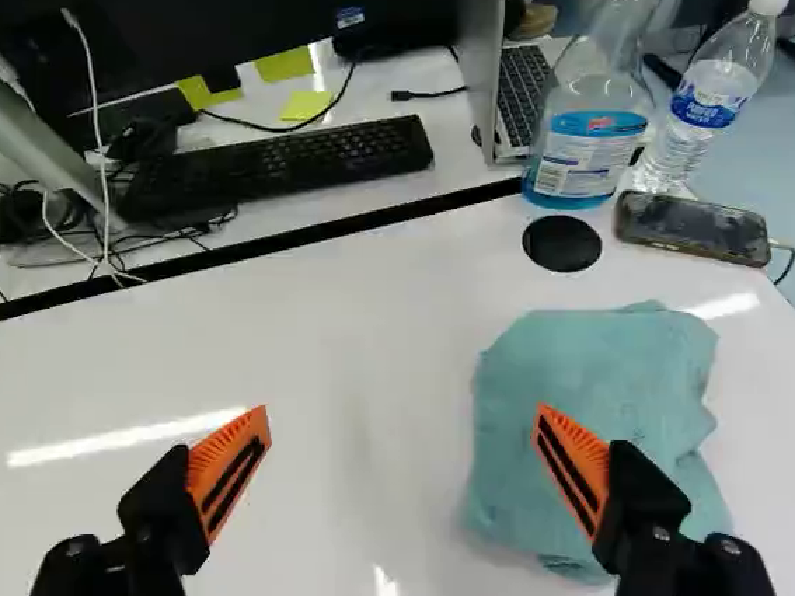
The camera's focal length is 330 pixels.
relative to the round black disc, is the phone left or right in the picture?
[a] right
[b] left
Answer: a
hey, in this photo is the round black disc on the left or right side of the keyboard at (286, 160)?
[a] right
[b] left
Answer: a
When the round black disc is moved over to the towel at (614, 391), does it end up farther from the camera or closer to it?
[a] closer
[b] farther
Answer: a
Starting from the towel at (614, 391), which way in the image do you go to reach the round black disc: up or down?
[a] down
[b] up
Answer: b
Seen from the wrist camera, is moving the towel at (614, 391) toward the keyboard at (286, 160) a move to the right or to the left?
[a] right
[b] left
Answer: b
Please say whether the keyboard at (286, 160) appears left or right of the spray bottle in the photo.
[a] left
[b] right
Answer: a
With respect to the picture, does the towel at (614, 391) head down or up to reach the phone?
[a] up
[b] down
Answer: a
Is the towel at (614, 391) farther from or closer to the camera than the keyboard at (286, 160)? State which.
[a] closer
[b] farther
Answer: a
